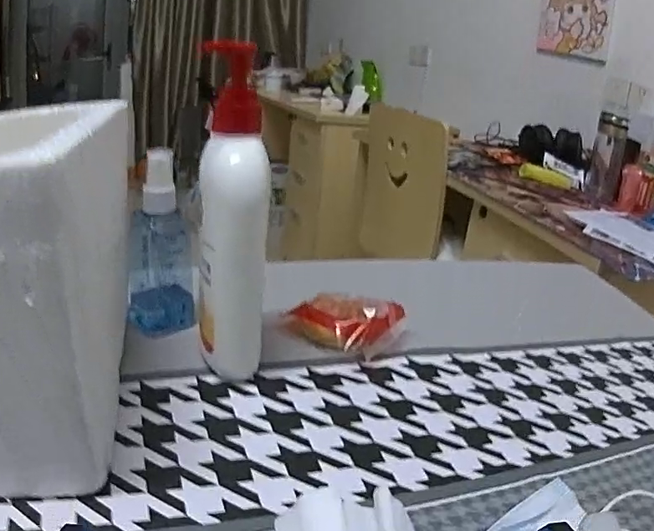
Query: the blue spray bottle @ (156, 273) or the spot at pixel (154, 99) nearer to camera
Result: It's the blue spray bottle @ (156, 273).
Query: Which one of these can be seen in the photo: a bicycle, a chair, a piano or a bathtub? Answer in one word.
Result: Chair
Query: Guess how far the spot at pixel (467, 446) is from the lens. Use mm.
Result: It's roughly 274mm from the lens.
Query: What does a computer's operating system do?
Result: It manages the computer's hardware and lets other programs run on it.
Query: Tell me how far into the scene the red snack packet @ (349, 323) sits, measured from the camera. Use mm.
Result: Roughly 348mm from the viewpoint.
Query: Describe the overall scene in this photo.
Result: The photo shows an indoor room with a grey table in front, partly covered by a black and white patterned cloth, holding two bottles, a small packaged item and a large white object on the left. Behind it are wooden desks with assorted items on them and a chair with a smiley face cut into its back. Curtains hang in the background and a cartoon picture is on the wall.
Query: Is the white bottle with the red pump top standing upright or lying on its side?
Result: It is standing upright.
